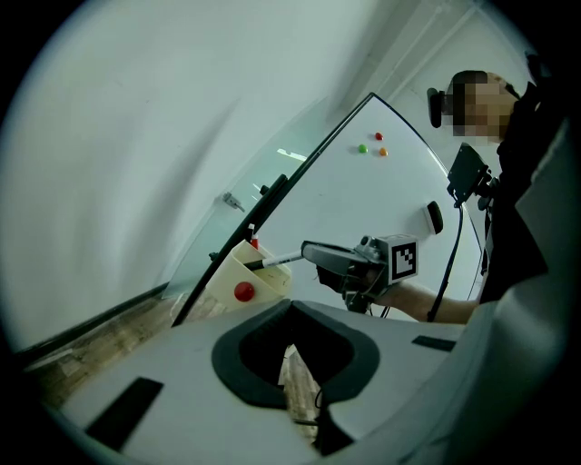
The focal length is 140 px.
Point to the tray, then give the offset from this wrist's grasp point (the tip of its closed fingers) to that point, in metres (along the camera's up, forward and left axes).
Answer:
[238, 274], offset (-0.015, 0.094, 0.090)

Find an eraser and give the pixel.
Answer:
(436, 217)

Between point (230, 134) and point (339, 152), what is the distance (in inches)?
21.66

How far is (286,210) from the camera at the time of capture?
31.6 centimetres

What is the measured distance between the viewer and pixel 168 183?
43.2cm

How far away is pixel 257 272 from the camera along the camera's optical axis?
0.834 feet

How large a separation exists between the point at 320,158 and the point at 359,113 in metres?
0.254

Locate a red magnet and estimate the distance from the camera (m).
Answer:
(243, 291), 0.186 m

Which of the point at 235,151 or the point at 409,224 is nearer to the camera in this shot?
the point at 409,224

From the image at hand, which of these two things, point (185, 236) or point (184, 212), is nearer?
point (184, 212)

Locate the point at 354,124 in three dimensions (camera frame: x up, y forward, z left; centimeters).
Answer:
(33.4, 34.1, -20.2)

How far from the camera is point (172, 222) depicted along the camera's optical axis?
0.604 meters

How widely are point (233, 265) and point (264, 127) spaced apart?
90.6 cm

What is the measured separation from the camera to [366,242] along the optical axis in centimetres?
22.9

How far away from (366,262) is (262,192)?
25.7cm

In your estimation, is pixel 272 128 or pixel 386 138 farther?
pixel 272 128

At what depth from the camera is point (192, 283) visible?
984 mm

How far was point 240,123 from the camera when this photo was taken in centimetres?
55.0

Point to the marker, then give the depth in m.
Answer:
(280, 260), 0.221 m

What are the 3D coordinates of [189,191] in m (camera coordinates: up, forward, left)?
(0.204, 0.587, 0.509)

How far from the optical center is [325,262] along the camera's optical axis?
0.195 m
